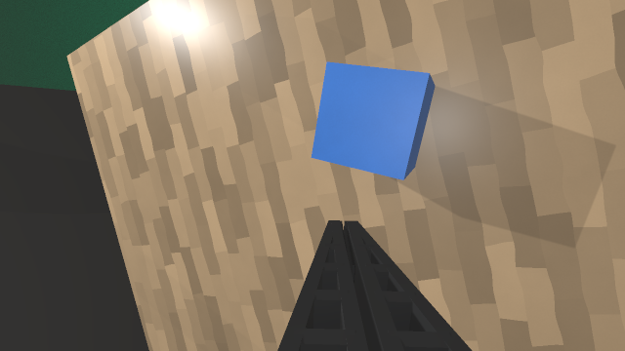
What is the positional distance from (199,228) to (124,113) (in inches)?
6.30

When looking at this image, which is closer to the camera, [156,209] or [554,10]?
[554,10]

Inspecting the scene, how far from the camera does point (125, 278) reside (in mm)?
531

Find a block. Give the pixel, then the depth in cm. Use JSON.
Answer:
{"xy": [372, 118], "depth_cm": 17.2}

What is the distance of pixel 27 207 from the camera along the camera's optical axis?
43.1cm

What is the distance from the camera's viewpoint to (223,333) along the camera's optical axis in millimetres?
333

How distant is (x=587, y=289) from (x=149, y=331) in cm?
44.9

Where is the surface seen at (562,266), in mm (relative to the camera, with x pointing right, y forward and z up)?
(160, 194, -59)

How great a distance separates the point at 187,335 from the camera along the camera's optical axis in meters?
0.359

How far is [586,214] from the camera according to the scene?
18.5 centimetres

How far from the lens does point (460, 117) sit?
0.673 feet

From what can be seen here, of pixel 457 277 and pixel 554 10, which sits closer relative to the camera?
pixel 554 10

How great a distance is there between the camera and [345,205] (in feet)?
0.820

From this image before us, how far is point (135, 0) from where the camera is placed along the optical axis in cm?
142.8

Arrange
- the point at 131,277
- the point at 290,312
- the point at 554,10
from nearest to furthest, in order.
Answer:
the point at 554,10 → the point at 290,312 → the point at 131,277

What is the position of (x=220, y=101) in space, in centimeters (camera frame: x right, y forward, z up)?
(-8.7, 28.7, 7.0)

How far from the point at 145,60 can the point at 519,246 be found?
376mm

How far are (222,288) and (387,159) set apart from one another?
0.797ft
